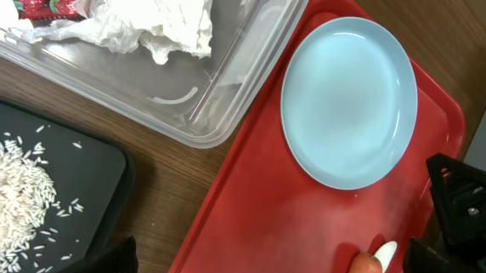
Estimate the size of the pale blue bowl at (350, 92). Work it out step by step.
Actual span ≈ 18.7 cm
Edges: (349, 18), (349, 189)
Span in the image = 189 - 18 = 171 px
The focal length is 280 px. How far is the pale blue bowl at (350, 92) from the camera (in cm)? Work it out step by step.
Distance = focal length · actual span / span in the image = 280 · 18.7 / 171 = 30.6 cm
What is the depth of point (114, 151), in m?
0.231
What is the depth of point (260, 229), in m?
0.295
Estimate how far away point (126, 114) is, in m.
0.222
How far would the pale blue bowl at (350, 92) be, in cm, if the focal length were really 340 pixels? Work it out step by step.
Distance = focal length · actual span / span in the image = 340 · 18.7 / 171 = 37.2 cm
